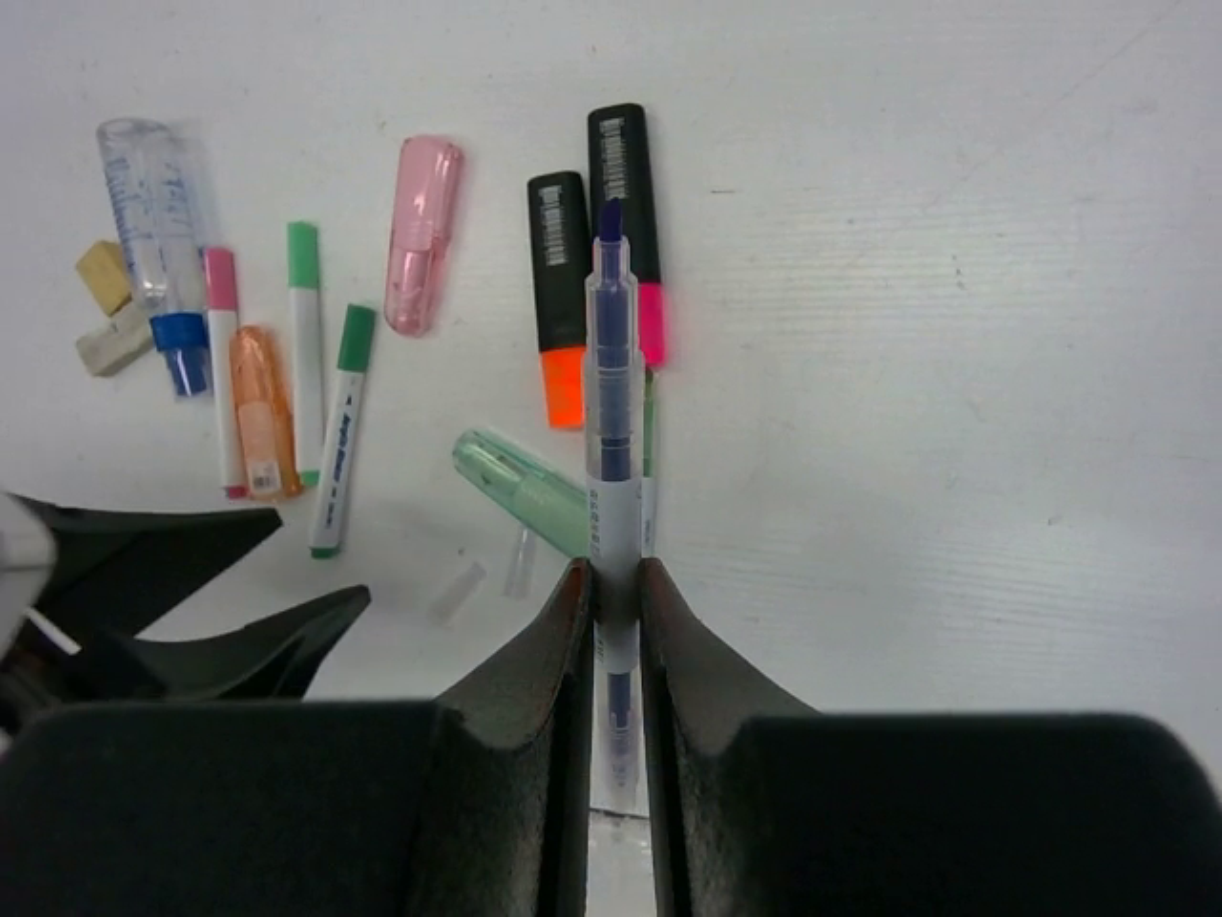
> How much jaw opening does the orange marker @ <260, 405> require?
0.024 metres
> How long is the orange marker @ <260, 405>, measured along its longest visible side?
0.083 metres
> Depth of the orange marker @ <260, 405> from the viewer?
0.354 metres
